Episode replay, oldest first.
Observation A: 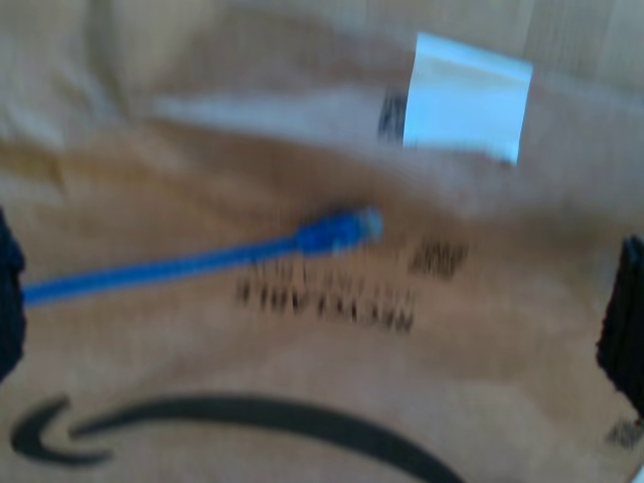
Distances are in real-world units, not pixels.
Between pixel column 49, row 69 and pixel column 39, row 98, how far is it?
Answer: 16 millimetres
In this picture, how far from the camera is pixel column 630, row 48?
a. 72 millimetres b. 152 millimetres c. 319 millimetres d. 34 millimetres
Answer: c. 319 millimetres
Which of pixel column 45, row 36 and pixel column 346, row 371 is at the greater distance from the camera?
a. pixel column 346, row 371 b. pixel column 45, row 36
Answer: a. pixel column 346, row 371
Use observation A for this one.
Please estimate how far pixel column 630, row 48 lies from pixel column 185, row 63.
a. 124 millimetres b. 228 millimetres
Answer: b. 228 millimetres
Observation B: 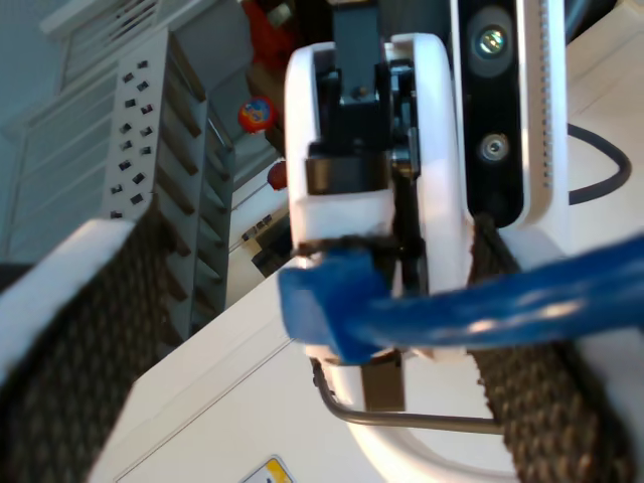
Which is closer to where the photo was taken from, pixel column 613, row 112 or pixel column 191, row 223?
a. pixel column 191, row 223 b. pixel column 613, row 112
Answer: b. pixel column 613, row 112
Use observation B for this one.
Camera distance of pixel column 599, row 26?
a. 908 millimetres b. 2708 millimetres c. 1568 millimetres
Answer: c. 1568 millimetres
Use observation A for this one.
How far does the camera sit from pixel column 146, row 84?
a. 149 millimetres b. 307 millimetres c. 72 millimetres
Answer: b. 307 millimetres
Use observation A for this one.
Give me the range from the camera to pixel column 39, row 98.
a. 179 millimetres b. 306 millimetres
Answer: b. 306 millimetres
